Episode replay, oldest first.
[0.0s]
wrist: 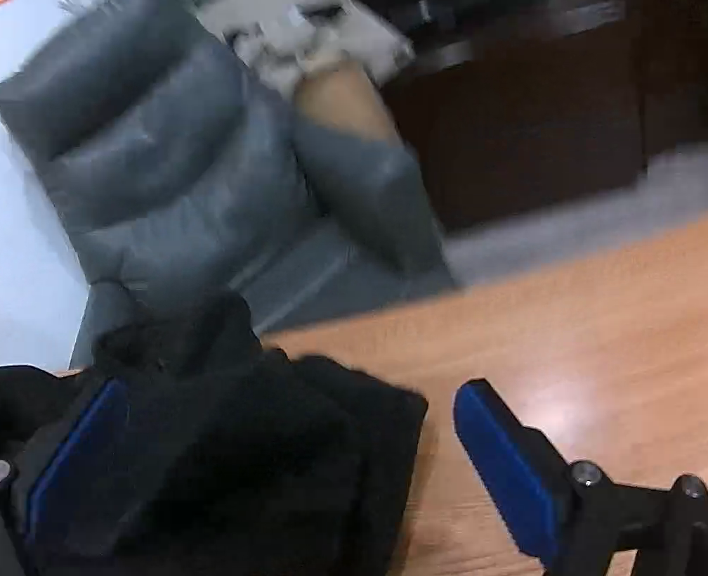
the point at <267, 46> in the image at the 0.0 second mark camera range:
94cm
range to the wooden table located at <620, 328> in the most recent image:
20cm
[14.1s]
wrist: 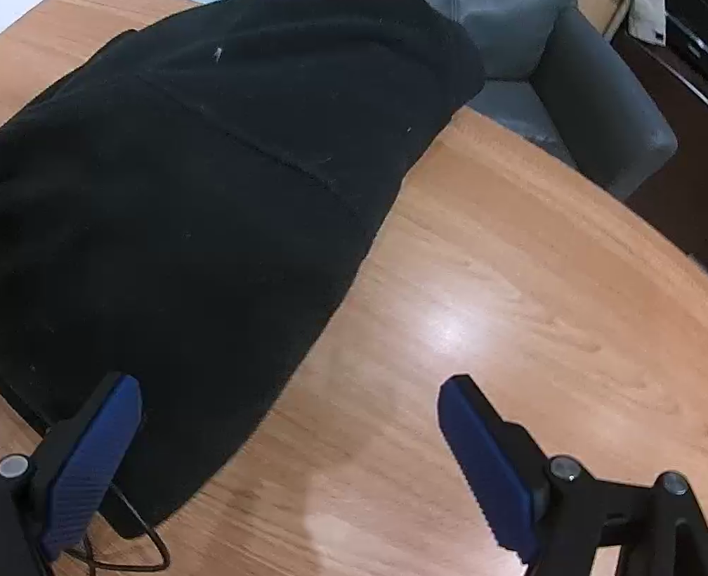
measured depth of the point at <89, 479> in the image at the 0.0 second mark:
8cm
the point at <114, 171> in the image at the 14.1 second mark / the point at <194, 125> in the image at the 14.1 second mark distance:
5cm
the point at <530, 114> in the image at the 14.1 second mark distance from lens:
90cm
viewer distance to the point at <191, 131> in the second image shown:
21cm
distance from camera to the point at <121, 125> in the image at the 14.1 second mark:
20cm
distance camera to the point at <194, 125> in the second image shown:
21cm
